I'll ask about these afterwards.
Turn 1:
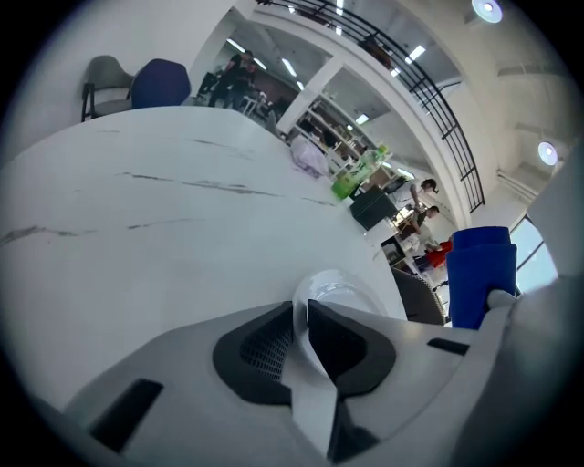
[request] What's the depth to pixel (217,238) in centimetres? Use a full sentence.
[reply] Along the camera's viewing axis, pixel (217,238) is 10.8 cm out.
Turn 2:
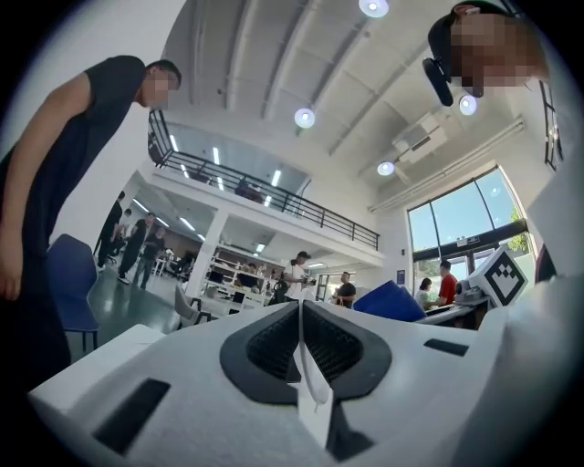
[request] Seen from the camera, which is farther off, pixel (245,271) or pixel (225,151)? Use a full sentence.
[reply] Of pixel (245,271) and pixel (225,151), the one with the larger depth is pixel (225,151).
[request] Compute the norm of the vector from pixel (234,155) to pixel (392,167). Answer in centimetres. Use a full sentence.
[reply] Between pixel (234,155) and pixel (392,167), the distance is 607.4 cm.
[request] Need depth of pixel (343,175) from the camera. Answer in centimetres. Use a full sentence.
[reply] Relative to the camera, pixel (343,175) sits at a depth of 518.2 cm.
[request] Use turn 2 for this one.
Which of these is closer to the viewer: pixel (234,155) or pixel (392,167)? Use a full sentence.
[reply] Out of pixel (234,155) and pixel (392,167), closest to the camera is pixel (392,167).
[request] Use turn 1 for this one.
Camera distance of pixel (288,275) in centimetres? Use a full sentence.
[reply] The camera is separated from pixel (288,275) by 13.1 cm.
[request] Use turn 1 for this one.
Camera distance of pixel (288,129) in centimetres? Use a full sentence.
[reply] Pixel (288,129) lies at roughly 240.7 cm from the camera.
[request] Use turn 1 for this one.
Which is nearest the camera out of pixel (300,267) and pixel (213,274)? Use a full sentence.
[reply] Looking at pixel (300,267) and pixel (213,274), what sits nearer the lens is pixel (213,274).
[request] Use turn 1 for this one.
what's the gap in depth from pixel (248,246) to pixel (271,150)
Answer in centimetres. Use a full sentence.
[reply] The depth gap between pixel (248,246) and the farther pixel (271,150) is 20.4 cm.
